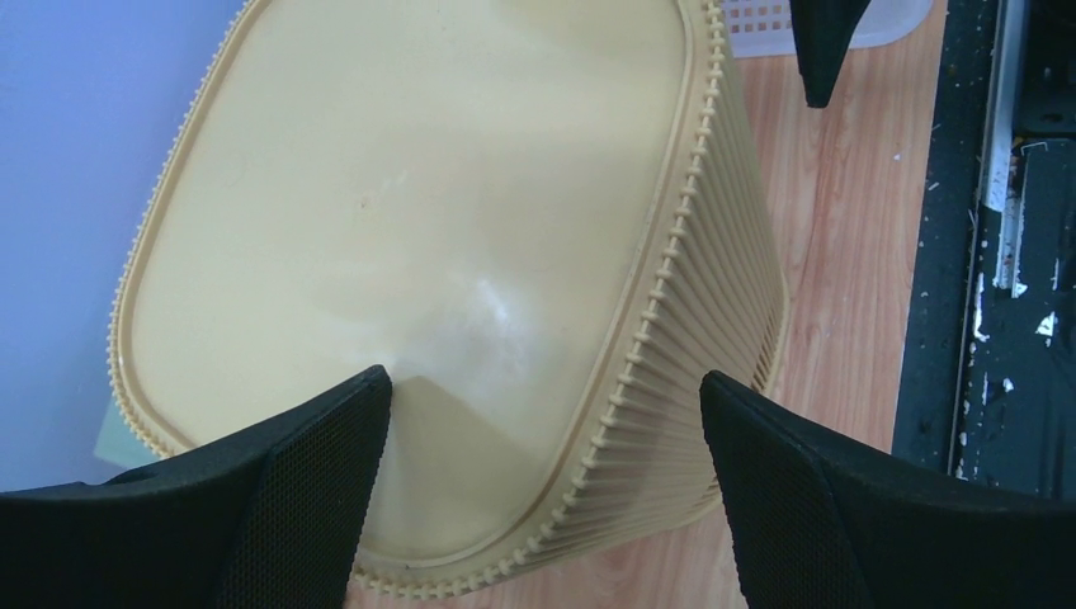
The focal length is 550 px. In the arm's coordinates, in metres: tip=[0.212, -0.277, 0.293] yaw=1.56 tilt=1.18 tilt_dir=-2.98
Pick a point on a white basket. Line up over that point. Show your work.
White basket: pixel (883, 28)
Going straight down, the gripper lands at: (545, 378)
Error right in the image ≈ 0.157 m
Error up in the image ≈ 0.294 m
Image right, in the arm's axes = (cos(yaw), sin(yaw)) = (cos(1.56), sin(1.56)) = (0.011, 1.000)
Image up, in the arm's axes = (-sin(yaw), cos(yaw)) = (-1.000, 0.011)
Move = error right * image right + error up * image up = 0.157 * (0.011, 1.000) + 0.294 * (-1.000, 0.011) = (-0.292, 0.160) m
New position = tip + move = (0.212, -0.277) + (-0.292, 0.160) = (-0.080, -0.117) m
Length of the move = sqrt((-0.292)^2 + 0.160^2) = 0.333 m
Lined up to begin with (within 0.02 m)? 0.333 >= 0.02, so no
